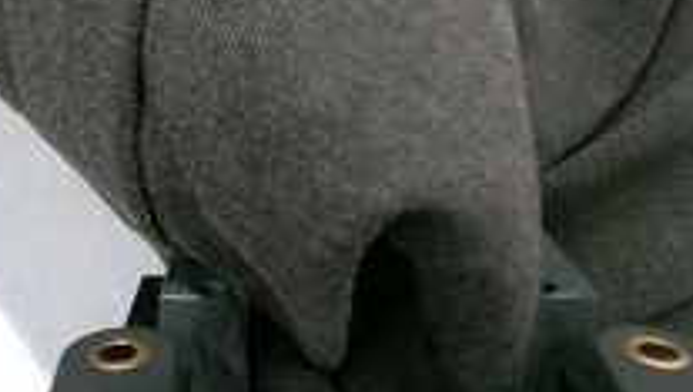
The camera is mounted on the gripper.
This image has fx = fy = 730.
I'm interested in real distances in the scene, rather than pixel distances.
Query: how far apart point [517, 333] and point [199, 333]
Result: About 3.4 cm.
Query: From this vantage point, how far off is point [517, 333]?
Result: About 7.7 cm.
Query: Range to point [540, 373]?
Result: About 8.1 cm.
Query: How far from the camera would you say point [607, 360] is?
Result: About 7.3 cm.
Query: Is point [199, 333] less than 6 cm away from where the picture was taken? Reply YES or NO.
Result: NO.
